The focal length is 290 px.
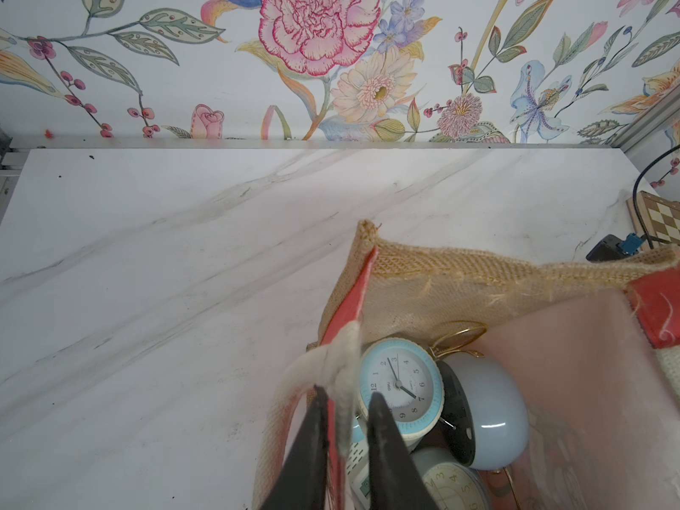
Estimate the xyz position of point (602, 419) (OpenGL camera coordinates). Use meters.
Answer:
(0.162, -0.095, -0.172)

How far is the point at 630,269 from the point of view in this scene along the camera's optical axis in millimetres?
148

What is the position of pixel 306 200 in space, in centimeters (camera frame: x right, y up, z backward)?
(-4.8, 7.5, -42.0)

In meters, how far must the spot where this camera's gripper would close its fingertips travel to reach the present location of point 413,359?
0.18

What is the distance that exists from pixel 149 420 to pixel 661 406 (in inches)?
15.01

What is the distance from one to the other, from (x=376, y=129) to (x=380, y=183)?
4.52 inches

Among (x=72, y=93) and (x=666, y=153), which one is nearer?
(x=72, y=93)

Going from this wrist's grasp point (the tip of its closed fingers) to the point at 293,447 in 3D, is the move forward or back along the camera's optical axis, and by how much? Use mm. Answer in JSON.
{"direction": "back", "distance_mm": 24}

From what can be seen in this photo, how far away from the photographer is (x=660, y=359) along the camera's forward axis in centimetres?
14.7

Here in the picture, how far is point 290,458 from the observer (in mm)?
69

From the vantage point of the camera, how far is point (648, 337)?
152 mm

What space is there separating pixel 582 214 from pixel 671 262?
47.1 centimetres

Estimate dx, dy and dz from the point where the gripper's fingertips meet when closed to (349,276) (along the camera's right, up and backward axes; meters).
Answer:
(0.001, 0.040, -0.025)

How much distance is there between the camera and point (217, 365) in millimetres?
308

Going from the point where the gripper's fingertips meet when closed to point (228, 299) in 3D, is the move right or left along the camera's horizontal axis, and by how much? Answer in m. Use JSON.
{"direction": "left", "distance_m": 0.133}

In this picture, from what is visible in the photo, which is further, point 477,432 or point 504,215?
point 504,215

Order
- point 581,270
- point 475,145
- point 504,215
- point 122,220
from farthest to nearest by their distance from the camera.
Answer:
point 475,145 → point 504,215 → point 122,220 → point 581,270

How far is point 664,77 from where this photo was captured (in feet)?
1.74

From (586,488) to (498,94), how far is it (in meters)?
0.54

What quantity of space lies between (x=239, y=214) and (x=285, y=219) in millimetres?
62

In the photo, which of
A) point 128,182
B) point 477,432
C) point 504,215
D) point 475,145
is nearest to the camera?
point 477,432

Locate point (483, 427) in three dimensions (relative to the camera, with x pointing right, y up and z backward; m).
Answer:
(0.106, -0.119, -0.210)

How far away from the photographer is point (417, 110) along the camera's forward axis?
1.623 ft

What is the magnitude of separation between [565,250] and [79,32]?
72.5 centimetres

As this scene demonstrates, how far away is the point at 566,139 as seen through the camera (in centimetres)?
63.3

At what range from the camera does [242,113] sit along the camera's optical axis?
1.451ft
